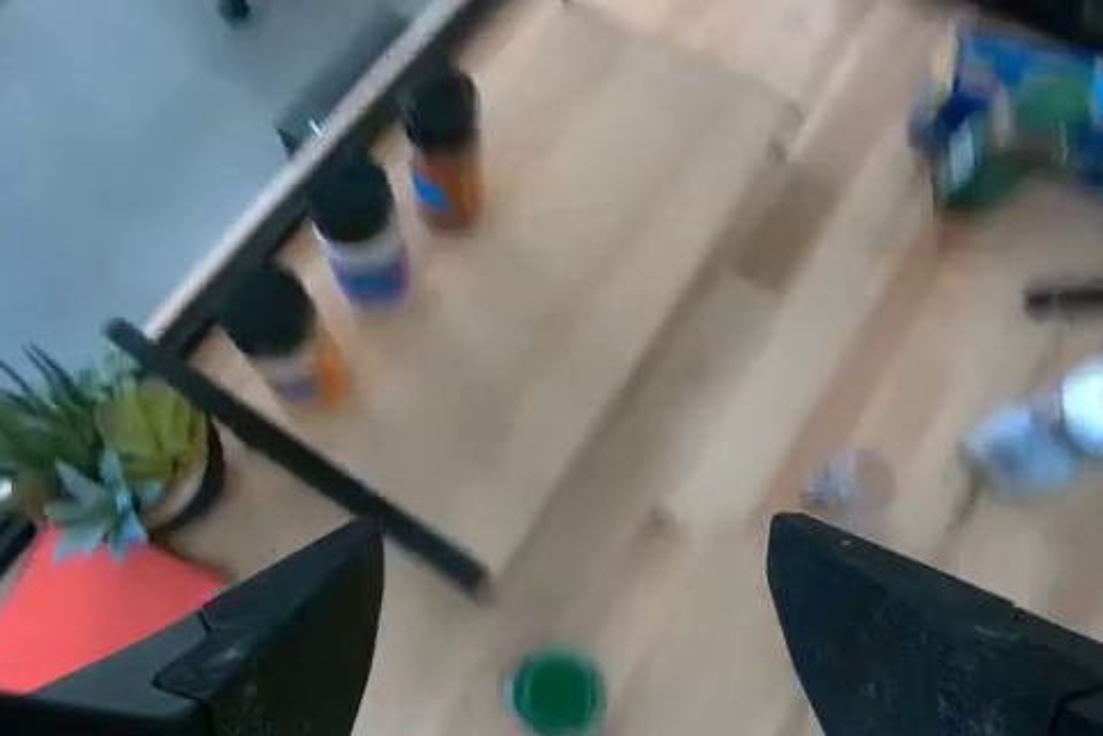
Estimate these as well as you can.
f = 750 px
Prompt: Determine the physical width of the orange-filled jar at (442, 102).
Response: About 1.5 inches, judging by the image.

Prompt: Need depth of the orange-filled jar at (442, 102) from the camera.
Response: It's roughly 15.6 inches from the lens.

